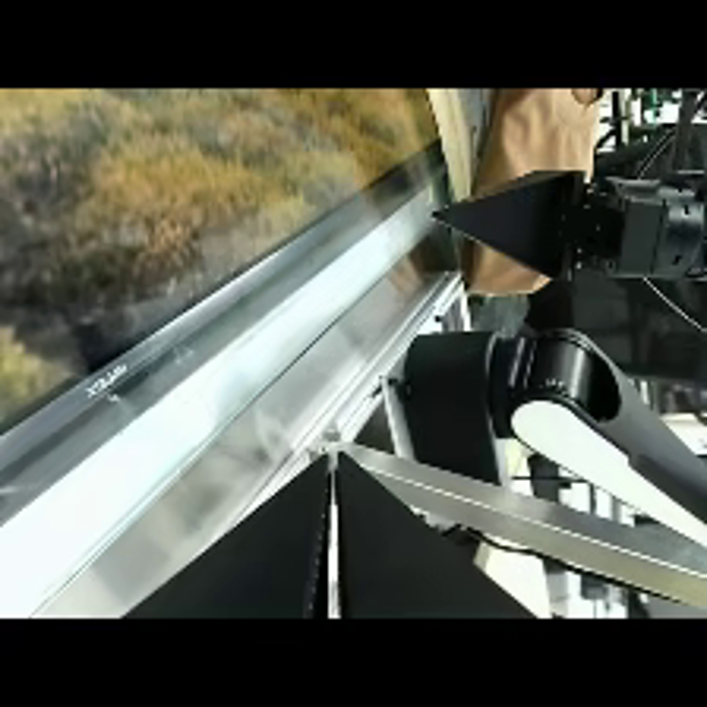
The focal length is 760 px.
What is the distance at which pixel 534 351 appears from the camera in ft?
1.961

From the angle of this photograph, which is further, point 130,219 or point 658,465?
point 658,465

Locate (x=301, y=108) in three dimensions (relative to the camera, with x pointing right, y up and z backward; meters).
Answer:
(-0.020, 0.181, -0.534)

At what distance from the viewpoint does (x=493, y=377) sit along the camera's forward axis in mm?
598

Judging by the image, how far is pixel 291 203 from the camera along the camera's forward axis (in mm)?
522

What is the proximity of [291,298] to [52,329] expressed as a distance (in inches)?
8.24

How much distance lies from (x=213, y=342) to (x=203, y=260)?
0.048m

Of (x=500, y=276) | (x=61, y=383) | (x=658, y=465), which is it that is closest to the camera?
(x=61, y=383)

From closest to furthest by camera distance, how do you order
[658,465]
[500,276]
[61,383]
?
[61,383] → [658,465] → [500,276]

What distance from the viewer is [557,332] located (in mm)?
593

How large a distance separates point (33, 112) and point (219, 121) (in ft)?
0.465

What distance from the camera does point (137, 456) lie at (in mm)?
378

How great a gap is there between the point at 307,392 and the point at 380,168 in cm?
23.7

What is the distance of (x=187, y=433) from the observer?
415 mm

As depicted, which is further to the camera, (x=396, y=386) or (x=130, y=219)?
(x=396, y=386)

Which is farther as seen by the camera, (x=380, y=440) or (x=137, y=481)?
(x=380, y=440)

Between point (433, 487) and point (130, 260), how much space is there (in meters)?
0.200

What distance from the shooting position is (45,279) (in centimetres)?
33.2

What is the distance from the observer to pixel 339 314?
58.2 cm

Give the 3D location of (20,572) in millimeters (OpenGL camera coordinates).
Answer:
(-129, -87, -316)

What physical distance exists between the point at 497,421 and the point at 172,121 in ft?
1.107

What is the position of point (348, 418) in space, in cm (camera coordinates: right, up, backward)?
(1.4, -3.7, -54.1)

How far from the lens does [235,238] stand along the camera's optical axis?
463mm
